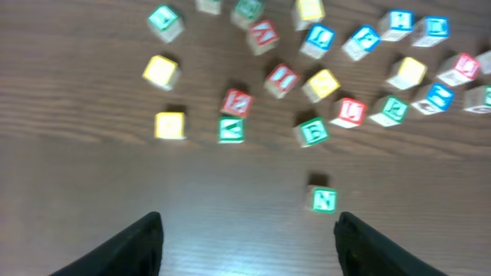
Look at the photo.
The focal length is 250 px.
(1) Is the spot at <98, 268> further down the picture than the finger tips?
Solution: Yes.
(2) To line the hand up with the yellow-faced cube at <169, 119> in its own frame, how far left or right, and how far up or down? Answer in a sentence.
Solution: To line the gripper up with the yellow-faced cube at <169, 119> in its own frame, it should move 9.5 cm to the left and 4.2 cm down.
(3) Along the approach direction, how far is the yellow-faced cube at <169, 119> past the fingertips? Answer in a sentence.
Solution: The yellow-faced cube at <169, 119> is 21.3 cm ahead.
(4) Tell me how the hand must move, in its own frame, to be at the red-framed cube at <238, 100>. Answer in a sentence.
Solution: The TCP reaches the red-framed cube at <238, 100> after a tool-frame translation of 1.1 cm to the left, 2.4 cm down and 23.2 cm forward.
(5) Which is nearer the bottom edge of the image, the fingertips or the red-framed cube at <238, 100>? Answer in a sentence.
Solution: The fingertips are closer to the bottom edge than the red-framed cube at <238, 100>.
